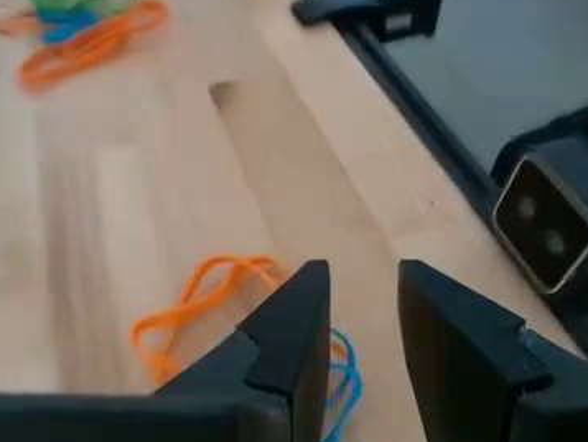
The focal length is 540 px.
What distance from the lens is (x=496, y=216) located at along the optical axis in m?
0.219

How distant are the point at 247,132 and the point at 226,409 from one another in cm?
25.0

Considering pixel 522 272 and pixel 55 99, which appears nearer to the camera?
pixel 522 272

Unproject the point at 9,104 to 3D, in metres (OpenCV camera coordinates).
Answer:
(-0.157, -0.064, 0.298)

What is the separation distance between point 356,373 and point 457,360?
0.403 ft

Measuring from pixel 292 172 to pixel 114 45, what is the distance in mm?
153

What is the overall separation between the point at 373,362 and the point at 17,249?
159 mm

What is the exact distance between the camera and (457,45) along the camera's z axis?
1648 mm

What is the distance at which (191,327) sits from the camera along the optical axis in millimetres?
209

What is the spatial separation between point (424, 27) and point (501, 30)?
4.185ft

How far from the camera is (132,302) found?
218mm

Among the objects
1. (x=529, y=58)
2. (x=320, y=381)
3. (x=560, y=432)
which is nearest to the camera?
(x=560, y=432)

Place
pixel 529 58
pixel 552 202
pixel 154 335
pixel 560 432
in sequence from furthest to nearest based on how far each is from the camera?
pixel 529 58 → pixel 154 335 → pixel 552 202 → pixel 560 432

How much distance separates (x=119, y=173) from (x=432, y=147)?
0.511ft

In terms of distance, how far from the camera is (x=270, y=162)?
10.40 inches

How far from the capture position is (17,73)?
0.315 metres

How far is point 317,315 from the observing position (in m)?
0.079

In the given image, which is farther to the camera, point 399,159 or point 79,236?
point 399,159

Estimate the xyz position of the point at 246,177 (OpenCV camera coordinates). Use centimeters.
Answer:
(-2.3, -2.1, 25.8)

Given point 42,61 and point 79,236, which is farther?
point 42,61

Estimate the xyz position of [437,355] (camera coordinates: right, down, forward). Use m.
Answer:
(0.023, 0.021, 0.084)

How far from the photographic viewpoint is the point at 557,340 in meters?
0.200

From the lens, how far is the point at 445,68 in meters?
1.573
